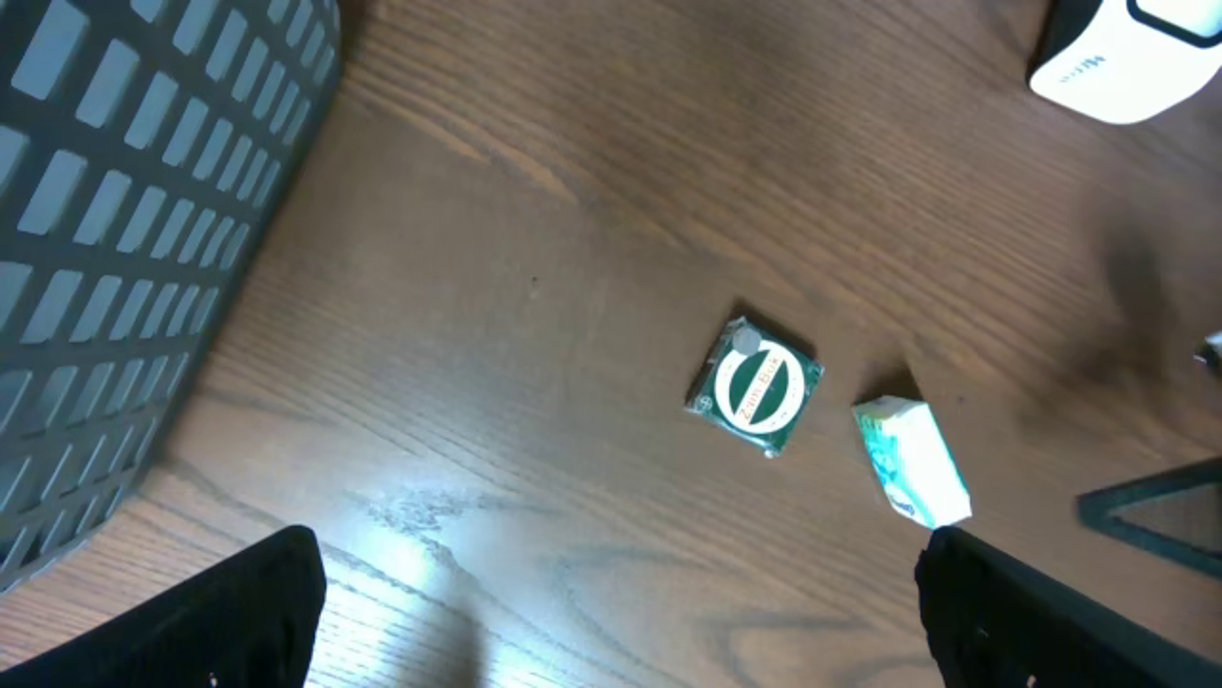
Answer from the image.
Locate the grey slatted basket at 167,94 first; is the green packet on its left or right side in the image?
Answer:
right
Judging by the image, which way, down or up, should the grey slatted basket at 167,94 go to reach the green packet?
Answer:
down
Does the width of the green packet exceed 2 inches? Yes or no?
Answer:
Yes.
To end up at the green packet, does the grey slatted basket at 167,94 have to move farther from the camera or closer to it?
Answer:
farther
